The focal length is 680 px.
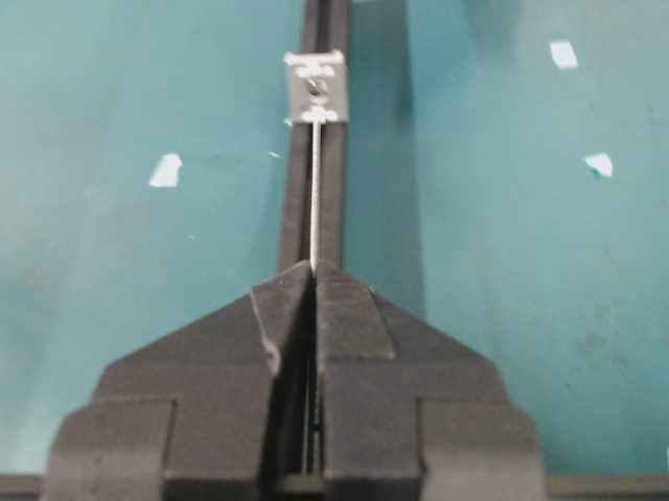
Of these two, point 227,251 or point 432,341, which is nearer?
point 432,341

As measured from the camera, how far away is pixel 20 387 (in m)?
0.232

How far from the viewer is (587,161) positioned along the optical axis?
274 mm

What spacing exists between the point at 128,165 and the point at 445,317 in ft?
0.501

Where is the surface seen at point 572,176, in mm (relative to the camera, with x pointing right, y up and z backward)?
(96, 33, -270)

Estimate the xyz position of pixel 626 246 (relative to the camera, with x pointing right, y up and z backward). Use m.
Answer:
(0.108, 0.005, -0.247)

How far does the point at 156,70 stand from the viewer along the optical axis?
0.333 metres

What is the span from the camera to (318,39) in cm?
27.9

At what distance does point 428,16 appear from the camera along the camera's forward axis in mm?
343

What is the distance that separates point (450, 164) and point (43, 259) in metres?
0.167

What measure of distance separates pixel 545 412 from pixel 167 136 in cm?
19.6

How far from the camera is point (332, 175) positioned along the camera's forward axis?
230 millimetres

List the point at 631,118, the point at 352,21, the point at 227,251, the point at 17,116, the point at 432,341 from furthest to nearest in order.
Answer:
the point at 352,21, the point at 17,116, the point at 631,118, the point at 227,251, the point at 432,341

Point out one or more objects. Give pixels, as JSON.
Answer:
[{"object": "wire", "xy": [315, 192]}]

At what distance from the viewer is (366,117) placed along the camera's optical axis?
30.1 cm

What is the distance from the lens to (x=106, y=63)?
0.339 meters

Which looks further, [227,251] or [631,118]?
[631,118]

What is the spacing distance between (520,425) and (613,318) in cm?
17.4
